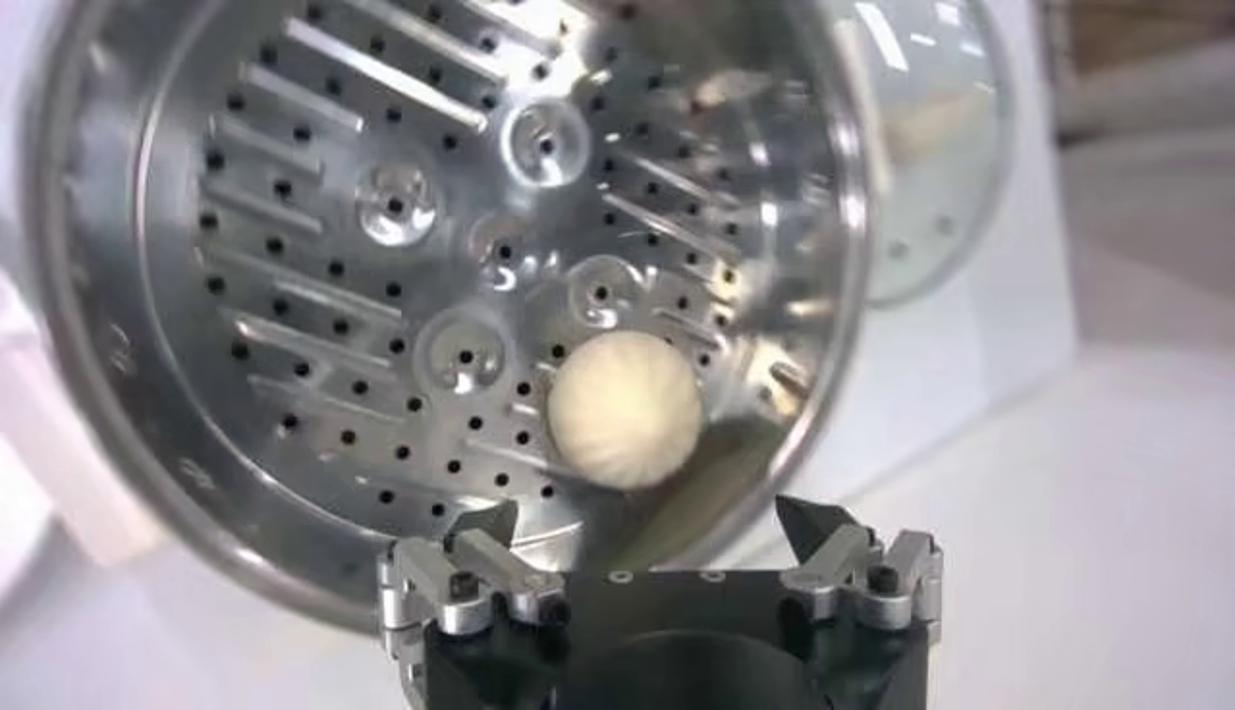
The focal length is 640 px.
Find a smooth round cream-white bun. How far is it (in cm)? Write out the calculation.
Position in the image: (624, 396)
Edge pixels: (625, 332), (625, 489)
Apparent size = 489 - 332 = 157 px
Real size ≈ 7.0 cm
Distance = focal length × real size / apparent size = 640 × 7.0 / 157 = 28.5 cm
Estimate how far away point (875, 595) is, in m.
0.148
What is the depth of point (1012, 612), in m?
0.409
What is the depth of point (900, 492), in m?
0.559
